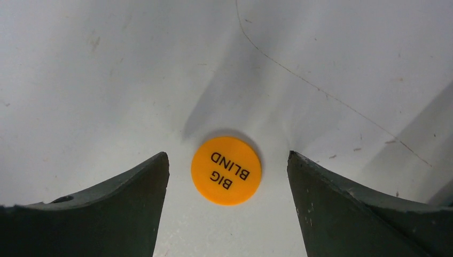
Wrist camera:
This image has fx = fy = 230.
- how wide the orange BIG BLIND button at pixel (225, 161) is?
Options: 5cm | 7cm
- 5cm
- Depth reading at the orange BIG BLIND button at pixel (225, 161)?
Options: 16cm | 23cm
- 16cm
